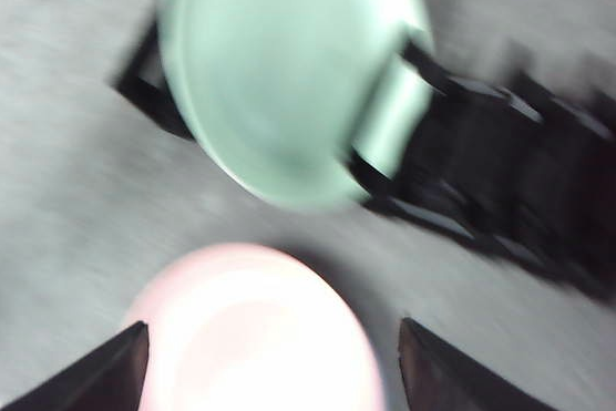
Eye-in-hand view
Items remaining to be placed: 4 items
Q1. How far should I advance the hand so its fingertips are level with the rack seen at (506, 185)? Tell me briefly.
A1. Around 20.0 cm to go.

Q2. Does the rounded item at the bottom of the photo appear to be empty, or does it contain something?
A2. It appears empty

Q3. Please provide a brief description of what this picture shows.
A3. The blurred picture shows a pale green plate beside a black slotted rack and a pale pink dish near the gripper's dark jaws, all on a grey surface.

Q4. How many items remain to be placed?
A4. There are 4 items remaining to be placed.

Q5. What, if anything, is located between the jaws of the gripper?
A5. A pale pink, rounded dish is located between the jaws.

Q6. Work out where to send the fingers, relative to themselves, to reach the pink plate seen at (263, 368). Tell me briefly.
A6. 0.7 cm to the left, 16.5 cm down and 19.9 cm forward, relative to the hand.

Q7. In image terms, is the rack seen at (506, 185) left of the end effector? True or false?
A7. false

